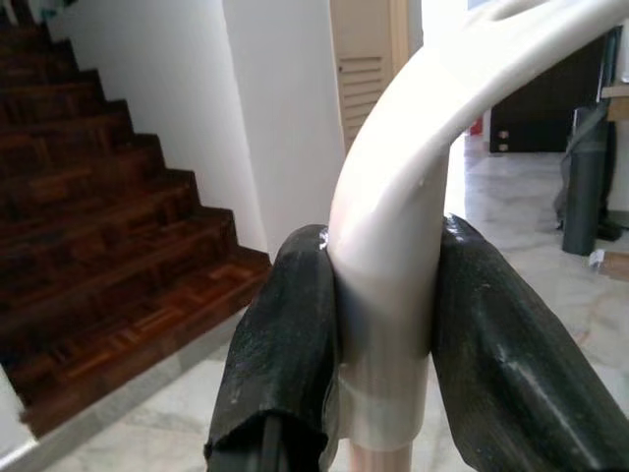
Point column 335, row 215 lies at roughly 7 centimeters from the camera.
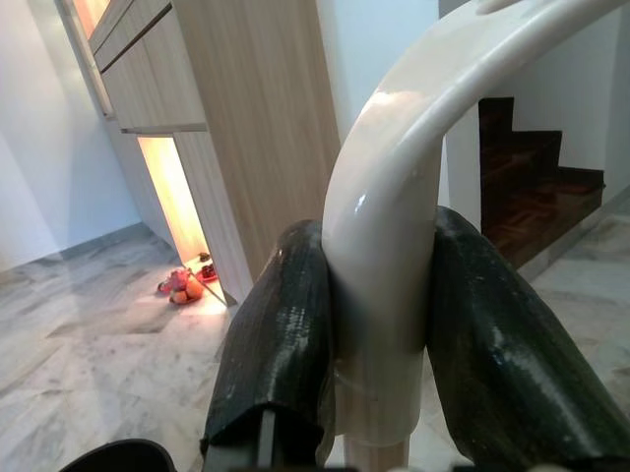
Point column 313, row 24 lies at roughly 119 centimeters from the camera.
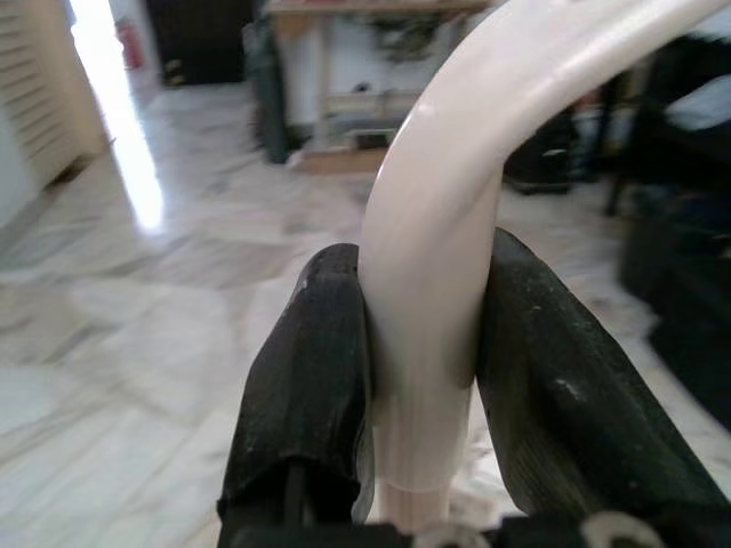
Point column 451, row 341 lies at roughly 7 centimeters from the camera.
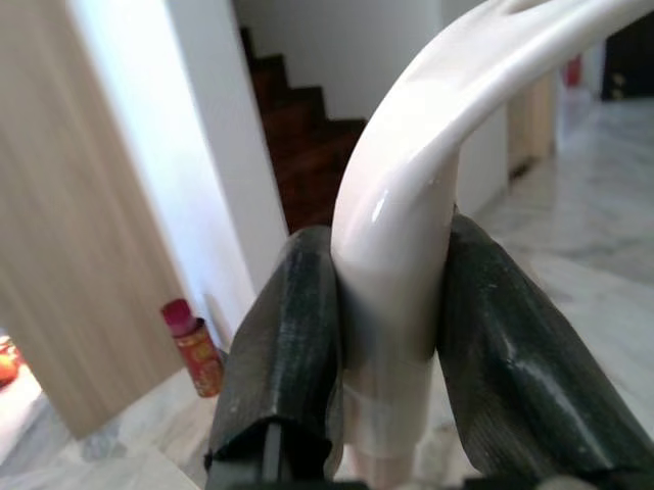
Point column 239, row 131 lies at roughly 89 centimeters from the camera.
